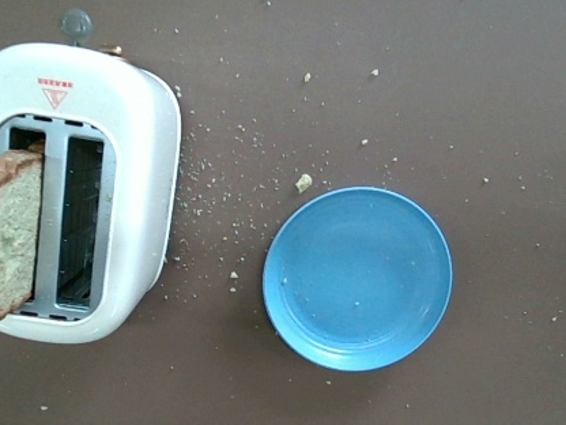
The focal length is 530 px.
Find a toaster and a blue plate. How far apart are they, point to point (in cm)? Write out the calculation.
Toaster: pixel (105, 117), depth ~ 36.9 cm
Blue plate: pixel (358, 260), depth ~ 56.1 cm
Difference in the image plane ~ 23.4 cm
Depth difference = 56.1 - 36.9 = 19.2 cm
Straight-line distance = sqrt(difference in the image plane**2 + depth difference**2) = sqrt(23.4**2 + 19.2**2) = 30.3 cm
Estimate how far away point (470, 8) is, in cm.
51.8
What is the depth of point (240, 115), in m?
0.529
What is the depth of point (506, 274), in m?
0.577
